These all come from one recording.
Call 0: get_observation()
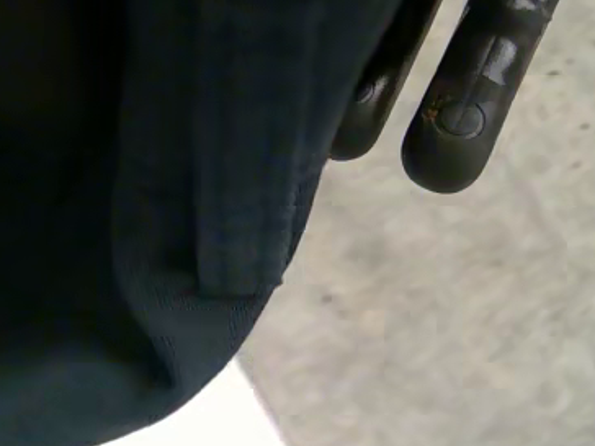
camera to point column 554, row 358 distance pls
57.1 centimetres
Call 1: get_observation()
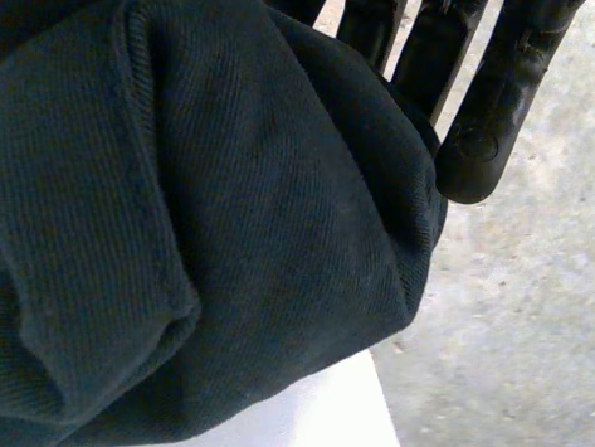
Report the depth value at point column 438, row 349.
55.6 centimetres
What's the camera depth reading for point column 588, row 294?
54.2 centimetres
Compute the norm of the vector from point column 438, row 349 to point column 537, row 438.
18.3 centimetres
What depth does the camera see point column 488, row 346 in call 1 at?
55.7 centimetres
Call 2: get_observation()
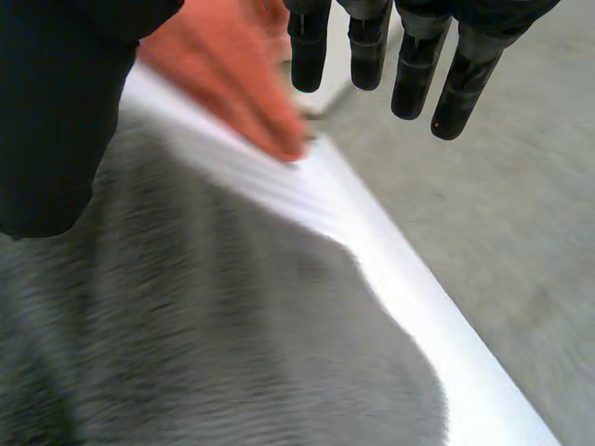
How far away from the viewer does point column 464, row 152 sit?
66.2 centimetres
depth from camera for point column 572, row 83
57.2 centimetres
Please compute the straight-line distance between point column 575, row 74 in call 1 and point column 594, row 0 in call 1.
6.9 centimetres
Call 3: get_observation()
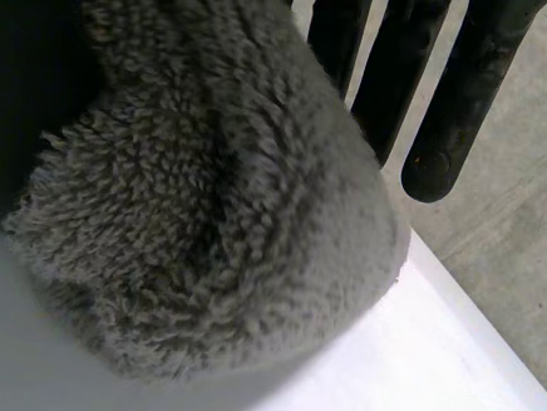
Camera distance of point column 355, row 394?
19.6 centimetres
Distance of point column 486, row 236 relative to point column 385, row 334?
38.5 centimetres
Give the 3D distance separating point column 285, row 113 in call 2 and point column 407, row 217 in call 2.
38.2 centimetres
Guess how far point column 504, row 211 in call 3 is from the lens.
58.7 centimetres
